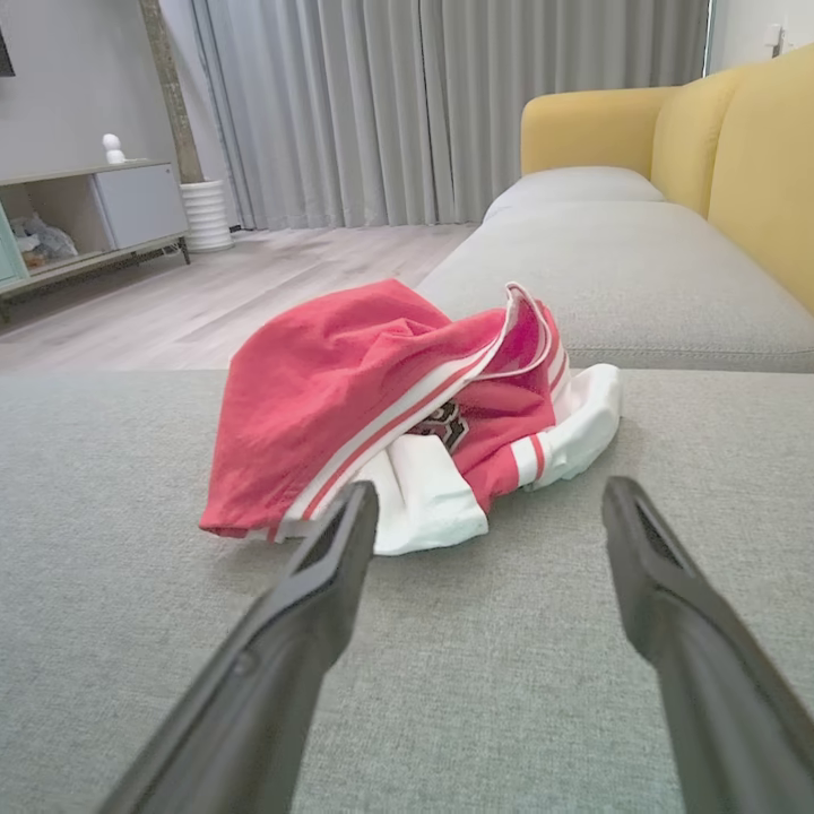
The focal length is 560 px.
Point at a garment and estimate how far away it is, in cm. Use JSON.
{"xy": [408, 399], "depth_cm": 24.3}
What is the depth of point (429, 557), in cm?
24.3
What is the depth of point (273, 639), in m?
0.071
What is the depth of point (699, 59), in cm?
292.2
